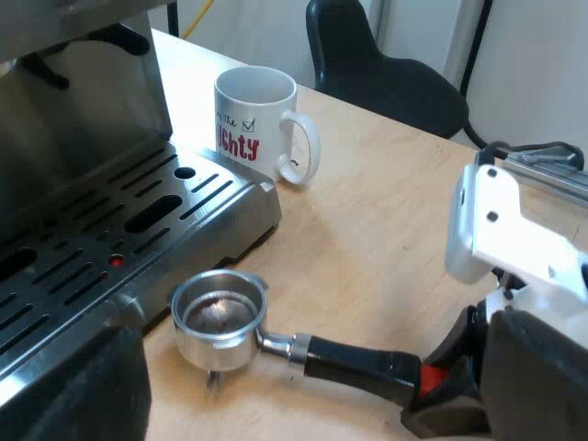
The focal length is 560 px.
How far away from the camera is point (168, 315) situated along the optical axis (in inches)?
17.27

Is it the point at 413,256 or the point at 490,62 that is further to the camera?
the point at 490,62

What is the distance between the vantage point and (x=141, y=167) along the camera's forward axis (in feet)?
1.60

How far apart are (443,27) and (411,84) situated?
0.709ft

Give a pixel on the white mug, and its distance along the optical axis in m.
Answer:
(258, 122), 0.525 m

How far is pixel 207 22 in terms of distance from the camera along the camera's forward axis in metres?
1.60

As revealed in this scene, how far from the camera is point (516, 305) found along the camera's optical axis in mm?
296

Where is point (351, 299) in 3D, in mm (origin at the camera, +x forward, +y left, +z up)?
(469, -42, -55)

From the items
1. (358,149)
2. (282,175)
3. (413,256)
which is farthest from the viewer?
(358,149)

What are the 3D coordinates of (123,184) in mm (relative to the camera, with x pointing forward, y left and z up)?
(468, 149, 42)

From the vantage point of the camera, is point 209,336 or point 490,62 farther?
point 490,62

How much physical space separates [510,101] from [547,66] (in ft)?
0.41

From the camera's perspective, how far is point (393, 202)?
0.58m

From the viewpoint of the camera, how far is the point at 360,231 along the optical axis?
0.54 meters

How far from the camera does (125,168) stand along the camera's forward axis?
0.48m

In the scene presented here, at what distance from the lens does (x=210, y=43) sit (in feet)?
5.36

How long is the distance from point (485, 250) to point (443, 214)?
0.992 feet

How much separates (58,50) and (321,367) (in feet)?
0.93
